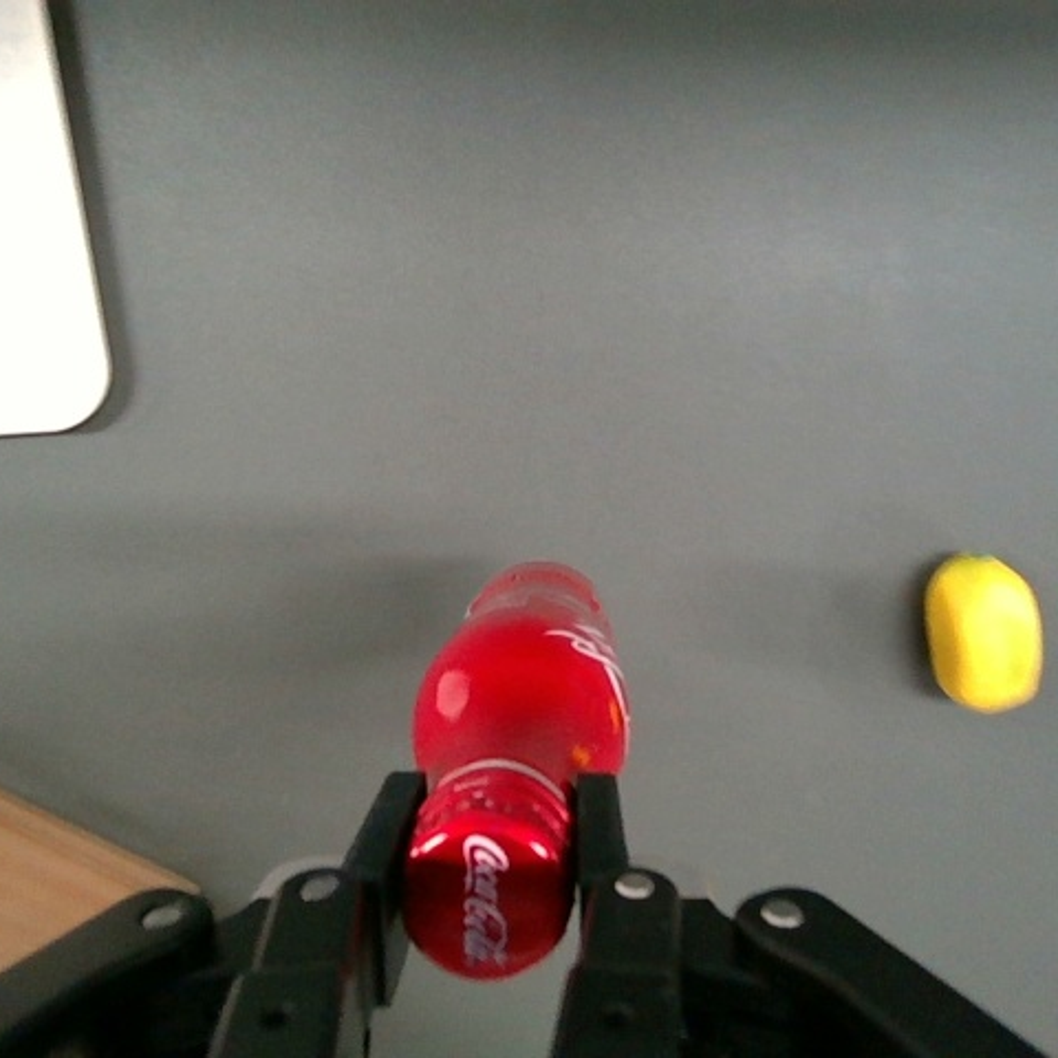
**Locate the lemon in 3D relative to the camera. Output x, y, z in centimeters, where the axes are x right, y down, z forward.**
[21.2, 3.7, 41.1]

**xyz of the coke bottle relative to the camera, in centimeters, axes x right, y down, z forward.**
[-0.4, 3.5, 16.8]

